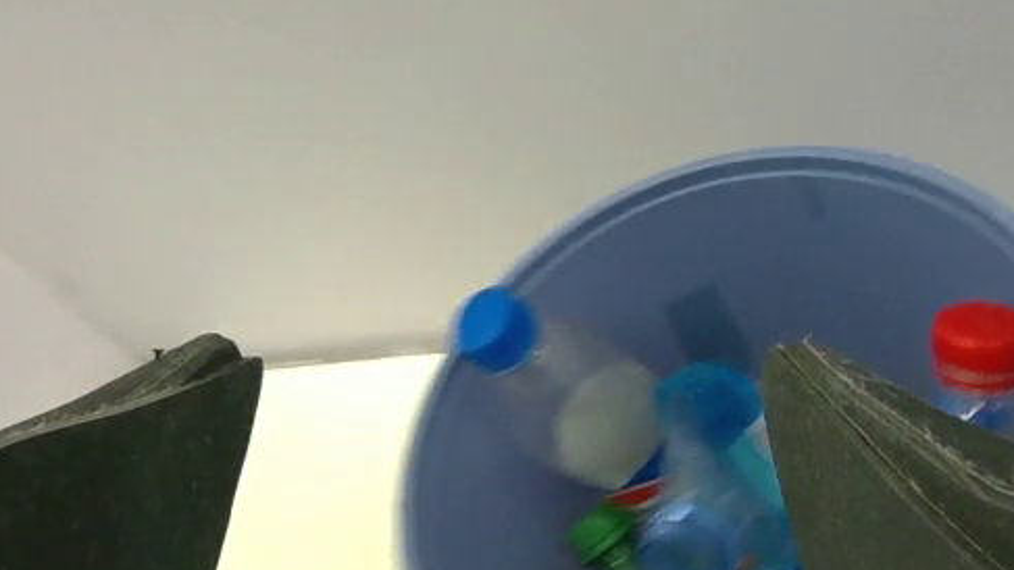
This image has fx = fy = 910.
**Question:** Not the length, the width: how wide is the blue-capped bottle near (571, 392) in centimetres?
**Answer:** Close to 5.6cm.

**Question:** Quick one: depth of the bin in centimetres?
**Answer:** Close to 38.5cm.

